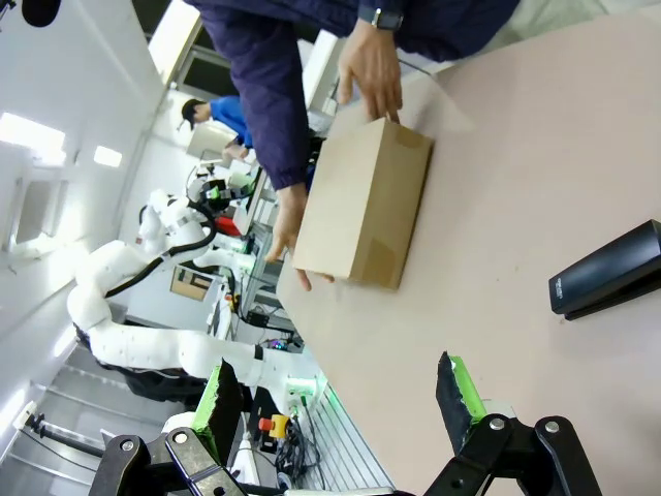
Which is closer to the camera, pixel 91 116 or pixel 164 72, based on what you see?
pixel 91 116

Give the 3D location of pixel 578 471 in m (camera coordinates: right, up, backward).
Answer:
(0.062, -0.054, -0.068)

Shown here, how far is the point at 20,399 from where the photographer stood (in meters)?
2.473

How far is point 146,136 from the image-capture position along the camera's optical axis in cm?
532.8

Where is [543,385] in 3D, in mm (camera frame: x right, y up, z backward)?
(185, -112, -277)

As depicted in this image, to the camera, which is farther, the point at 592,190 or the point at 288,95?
the point at 288,95

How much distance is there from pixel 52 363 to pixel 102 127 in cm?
270.2

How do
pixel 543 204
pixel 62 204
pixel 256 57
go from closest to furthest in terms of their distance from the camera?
pixel 543 204 < pixel 256 57 < pixel 62 204

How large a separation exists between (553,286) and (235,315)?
7.873 ft

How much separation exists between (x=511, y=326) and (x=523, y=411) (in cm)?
8.5

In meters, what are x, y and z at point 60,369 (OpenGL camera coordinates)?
(-3.165, -1.316, -3.451)

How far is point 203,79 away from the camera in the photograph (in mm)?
5424

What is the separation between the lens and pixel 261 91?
0.650 metres

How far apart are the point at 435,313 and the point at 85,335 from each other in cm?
88.4

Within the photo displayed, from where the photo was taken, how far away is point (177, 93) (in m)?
5.397

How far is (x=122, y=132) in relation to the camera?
4.081 m

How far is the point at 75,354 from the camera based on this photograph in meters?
3.757

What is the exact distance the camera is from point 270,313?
8.508ft

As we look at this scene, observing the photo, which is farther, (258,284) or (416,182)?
(258,284)

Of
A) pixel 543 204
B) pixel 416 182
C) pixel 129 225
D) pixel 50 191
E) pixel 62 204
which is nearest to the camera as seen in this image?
pixel 543 204

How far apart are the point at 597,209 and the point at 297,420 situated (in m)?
0.933

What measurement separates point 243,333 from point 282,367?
1874 mm

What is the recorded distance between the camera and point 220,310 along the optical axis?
2.826 m
